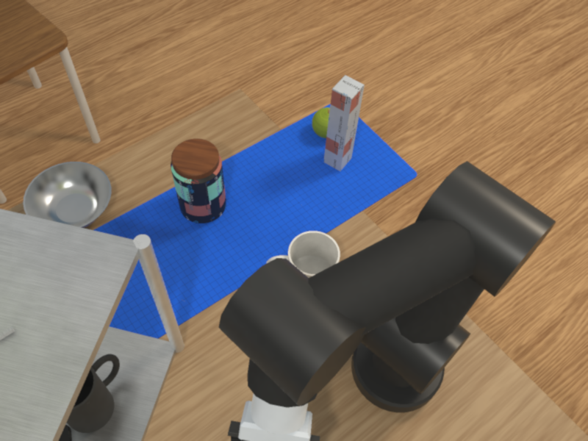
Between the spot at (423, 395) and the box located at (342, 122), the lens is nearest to the spot at (423, 395).
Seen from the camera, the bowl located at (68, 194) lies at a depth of 112 cm.
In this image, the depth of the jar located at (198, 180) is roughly 99 cm.
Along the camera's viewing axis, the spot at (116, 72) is 238 cm out.
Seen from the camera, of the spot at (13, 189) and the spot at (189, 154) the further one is the spot at (13, 189).
